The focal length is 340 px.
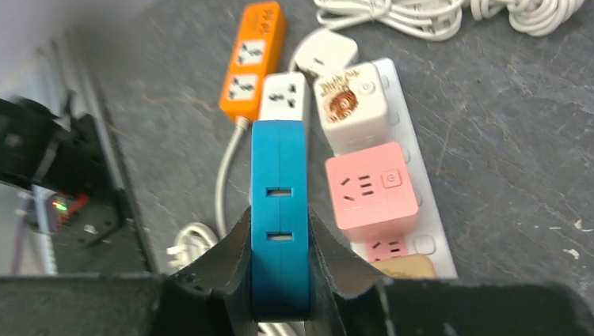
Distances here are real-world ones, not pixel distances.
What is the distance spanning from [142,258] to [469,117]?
15.08 inches

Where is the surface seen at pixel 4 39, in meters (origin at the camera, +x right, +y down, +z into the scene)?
(-0.488, -0.216, 0.552)

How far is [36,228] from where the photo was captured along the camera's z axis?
17.28 inches

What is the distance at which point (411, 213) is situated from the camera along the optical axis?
240 mm

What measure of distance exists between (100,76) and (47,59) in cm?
14.3

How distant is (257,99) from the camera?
389 millimetres

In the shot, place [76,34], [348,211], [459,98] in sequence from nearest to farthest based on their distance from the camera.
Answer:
[348,211]
[459,98]
[76,34]

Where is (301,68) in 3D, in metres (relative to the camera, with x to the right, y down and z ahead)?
(0.005, -0.120, 0.414)

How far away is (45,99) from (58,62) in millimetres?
71

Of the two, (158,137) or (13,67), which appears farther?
(13,67)

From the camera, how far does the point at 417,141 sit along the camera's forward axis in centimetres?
32.3

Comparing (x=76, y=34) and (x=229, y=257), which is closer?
(x=229, y=257)

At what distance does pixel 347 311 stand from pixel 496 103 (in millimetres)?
363

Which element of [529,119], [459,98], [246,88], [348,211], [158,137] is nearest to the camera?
[348,211]

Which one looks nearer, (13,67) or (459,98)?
(459,98)

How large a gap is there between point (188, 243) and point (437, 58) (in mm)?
332

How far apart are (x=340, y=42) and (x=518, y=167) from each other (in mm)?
229

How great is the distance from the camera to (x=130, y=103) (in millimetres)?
484

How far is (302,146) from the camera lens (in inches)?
4.11

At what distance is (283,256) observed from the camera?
97mm

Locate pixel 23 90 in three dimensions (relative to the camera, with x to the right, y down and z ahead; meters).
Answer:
(-0.467, -0.133, 0.564)

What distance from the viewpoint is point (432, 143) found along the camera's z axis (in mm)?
348

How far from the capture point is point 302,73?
0.422m
